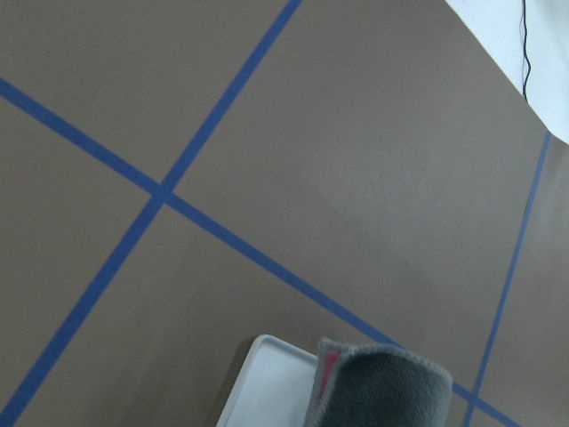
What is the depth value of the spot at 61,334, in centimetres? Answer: Its depth is about 25.9 centimetres.
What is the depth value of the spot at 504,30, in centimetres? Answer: Its depth is about 80.0 centimetres.
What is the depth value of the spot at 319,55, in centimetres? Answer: Its depth is about 40.7 centimetres.
